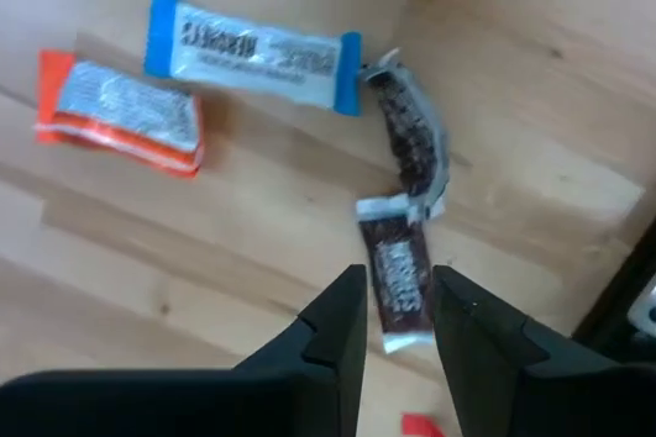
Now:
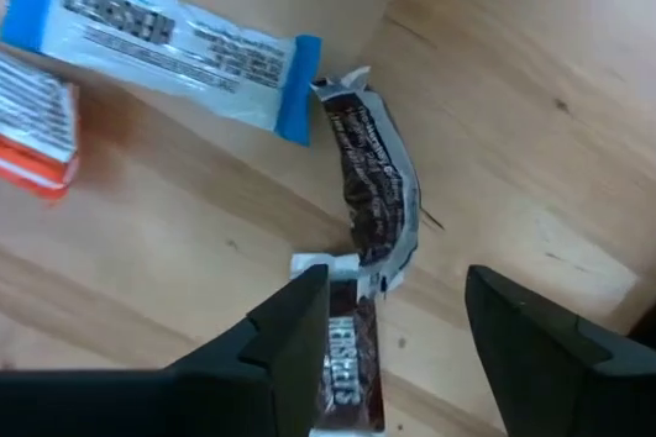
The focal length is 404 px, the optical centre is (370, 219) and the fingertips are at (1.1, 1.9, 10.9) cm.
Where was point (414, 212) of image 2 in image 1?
[444, 152]
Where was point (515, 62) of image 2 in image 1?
[512, 25]
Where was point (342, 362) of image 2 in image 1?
[404, 278]
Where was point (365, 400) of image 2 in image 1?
[423, 307]
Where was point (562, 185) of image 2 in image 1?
[566, 119]
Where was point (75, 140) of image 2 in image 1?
[198, 134]
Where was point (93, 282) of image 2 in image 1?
[217, 240]
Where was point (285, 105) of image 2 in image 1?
[339, 88]
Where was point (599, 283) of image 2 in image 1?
[609, 198]
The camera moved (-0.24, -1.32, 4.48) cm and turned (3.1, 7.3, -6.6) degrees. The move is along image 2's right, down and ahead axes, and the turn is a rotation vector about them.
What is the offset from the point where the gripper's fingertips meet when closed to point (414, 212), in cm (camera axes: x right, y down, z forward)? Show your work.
Match in image 1: (444, 152)
Lens distortion: small
Corrected for the turn = (444, 152) rotated by (-3.1, -7.3, 6.6) degrees = (397, 181)
Disparity in y = 181 - 212 = -31 px
Pixels from centre = 181 - 219 = -38 px
Depth = (focal length * move down - pixels from centre * move ahead) / disparity = (404 * (-1.32) - (-38) * 4.48) / (-31) = (-533.28 - (-170.24)) / (-31) = -363.04 / (-31) = 11.7 cm
Right of the camera = (x - centre x) * depth / focal length = (414 - 370) * 11.7 / 404 = 1.3 cm
Down from the camera = (y - centre y) * depth / focal length = (212 - 219) * 11.7 / 404 = -0.2 cm
Offset = (right, down, depth) - fingertips = (1.3, -0.2, 11.7) - (1.1, 1.9, 10.9) = (0.2, -2.1, 0.8) cm
Would closing now pinch that exact spot? maybe
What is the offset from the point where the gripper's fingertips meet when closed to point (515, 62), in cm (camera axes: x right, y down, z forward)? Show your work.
Match in image 1: (512, 25)
Lens distortion: small
Corrected for the turn = (512, 25) rotated by (-3.1, -7.3, 6.6) degrees = (473, 71)
Disparity in x = 473 - 515 = -42 px
Pixels from centre = 473 - 370 = 103 px
Depth = (focal length * move right - pixels from centre * move ahead) / disparity = (404 * (-0.24) - 103 * 4.48) / (-42) = (-96.96 - 461.44) / (-42) = -558.4 / (-42) = 13.3 cm
Right of the camera = (x - centre x) * depth / focal length = (515 - 370) * 13.3 / 404 = 4.8 cm
Down from the camera = (y - centre y) * depth / focal length = (62 - 219) * 13.3 / 404 = -5.2 cm
Offset = (right, down, depth) - fingertips = (4.8, -5.2, 13.3) - (1.1, 1.9, 10.9) = (3.7, -7.1, 2.4) cm
Would closing now pinch that exact spot? no
